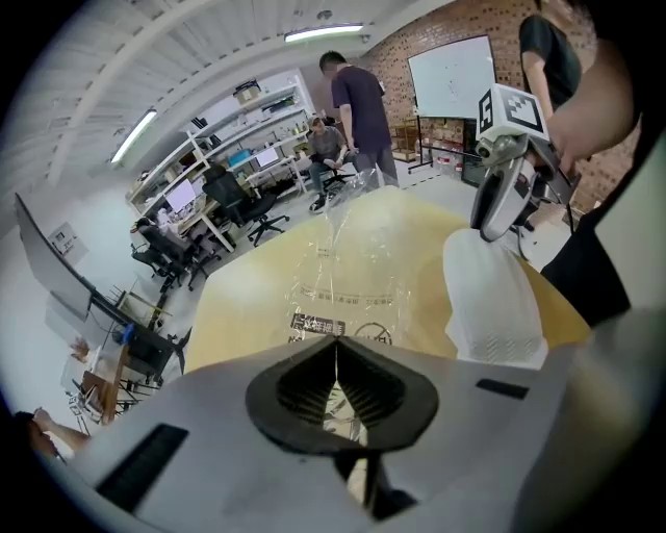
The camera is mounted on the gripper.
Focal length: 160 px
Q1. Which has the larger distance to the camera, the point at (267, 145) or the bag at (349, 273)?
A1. Looks like the point at (267, 145).

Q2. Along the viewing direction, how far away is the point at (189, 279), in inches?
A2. The depth is 79.4 in.

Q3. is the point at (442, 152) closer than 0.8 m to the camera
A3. No.

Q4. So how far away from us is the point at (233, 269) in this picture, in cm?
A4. Approximately 36.9 cm.

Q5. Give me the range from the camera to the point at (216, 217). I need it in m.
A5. Somewhere near 2.786 m.

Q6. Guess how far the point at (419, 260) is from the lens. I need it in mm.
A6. It's 218 mm away.

